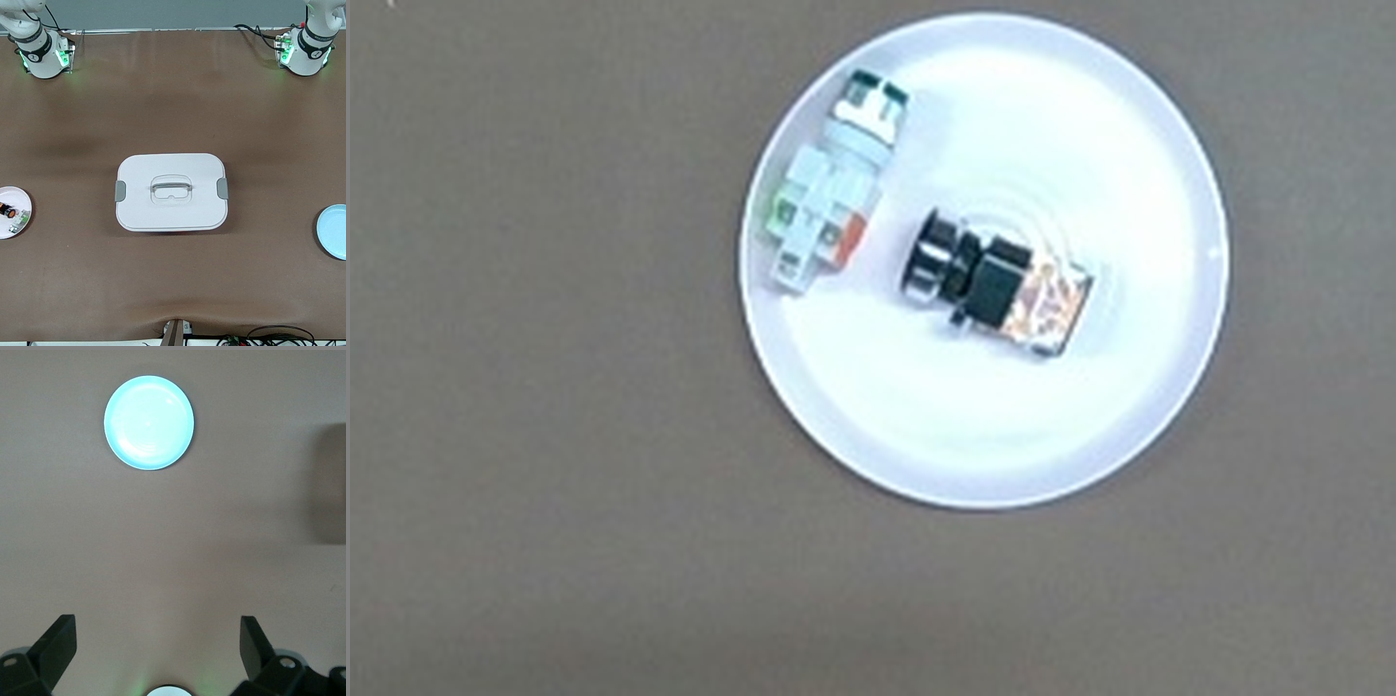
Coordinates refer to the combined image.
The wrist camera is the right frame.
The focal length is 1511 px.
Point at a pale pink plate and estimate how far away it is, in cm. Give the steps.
Position in the image: (1091, 406)
Endpoints: (982, 13), (982, 510)
Size in pixels = 510 - 13 = 497 px
Actual size ~ 18.8 cm
Distance from the camera = focal length * actual size / size in pixels = 1511 * 18.8 / 497 = 57.2 cm
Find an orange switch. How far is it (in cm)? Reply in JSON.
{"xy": [997, 278], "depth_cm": 55.9}
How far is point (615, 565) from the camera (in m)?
0.60
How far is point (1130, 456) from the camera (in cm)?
57.5
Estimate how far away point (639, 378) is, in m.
0.59
